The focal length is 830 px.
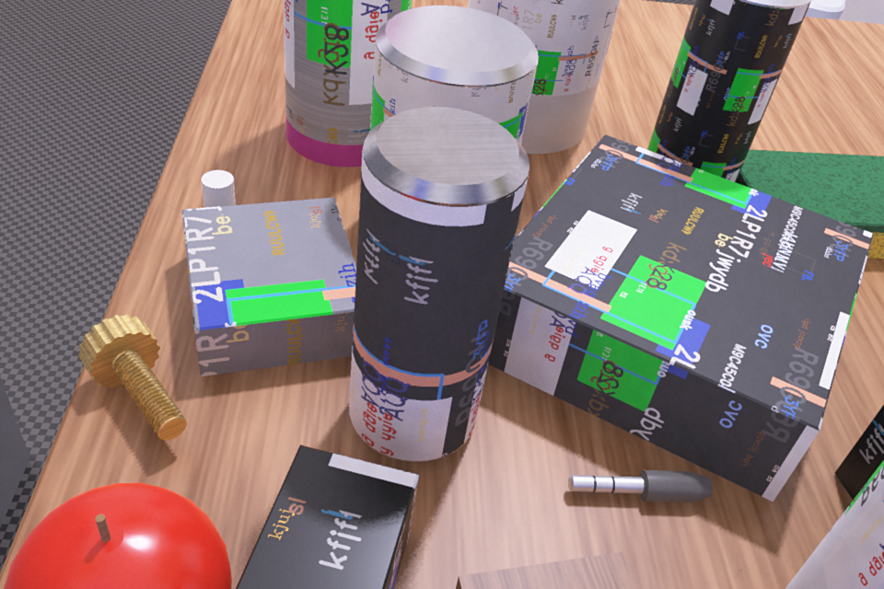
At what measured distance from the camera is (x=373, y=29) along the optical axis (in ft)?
1.405

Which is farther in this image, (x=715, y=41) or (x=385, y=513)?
(x=715, y=41)

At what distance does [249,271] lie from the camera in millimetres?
362

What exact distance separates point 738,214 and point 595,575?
0.216 m

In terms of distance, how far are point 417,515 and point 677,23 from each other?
0.528 meters

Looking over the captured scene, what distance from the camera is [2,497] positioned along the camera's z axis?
1068 mm

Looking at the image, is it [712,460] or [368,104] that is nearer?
[712,460]

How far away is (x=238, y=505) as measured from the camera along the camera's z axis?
309 mm

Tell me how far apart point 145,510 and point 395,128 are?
0.137 metres

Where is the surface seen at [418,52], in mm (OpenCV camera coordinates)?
(-10, -104, 356)

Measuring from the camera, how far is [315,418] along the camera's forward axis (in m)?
0.343

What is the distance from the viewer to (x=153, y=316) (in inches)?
14.80

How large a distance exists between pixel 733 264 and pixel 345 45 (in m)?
0.222

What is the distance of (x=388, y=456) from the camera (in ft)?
1.074

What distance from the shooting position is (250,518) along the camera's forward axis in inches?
12.02

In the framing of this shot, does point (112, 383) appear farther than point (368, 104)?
No

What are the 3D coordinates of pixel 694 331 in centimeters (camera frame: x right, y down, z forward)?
(10.3, 1.5, 33.7)
